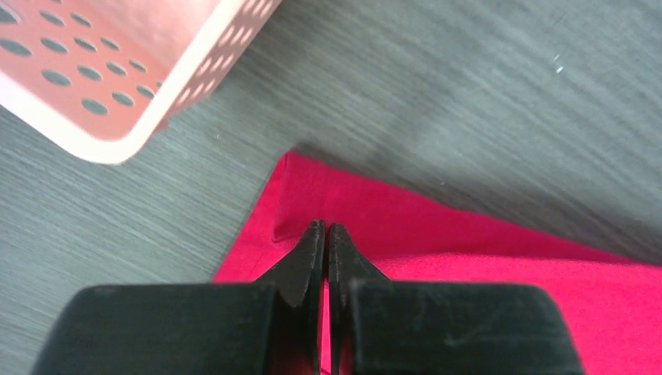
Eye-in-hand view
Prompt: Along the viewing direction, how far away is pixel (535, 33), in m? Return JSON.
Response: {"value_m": 0.166}

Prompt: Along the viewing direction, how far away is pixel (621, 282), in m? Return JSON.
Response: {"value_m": 0.220}

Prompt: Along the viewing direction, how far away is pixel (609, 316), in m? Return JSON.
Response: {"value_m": 0.231}

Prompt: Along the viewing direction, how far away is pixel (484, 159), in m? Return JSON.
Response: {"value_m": 0.192}

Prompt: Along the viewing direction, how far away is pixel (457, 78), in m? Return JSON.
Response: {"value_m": 0.176}

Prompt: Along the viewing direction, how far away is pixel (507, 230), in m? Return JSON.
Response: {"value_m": 0.208}

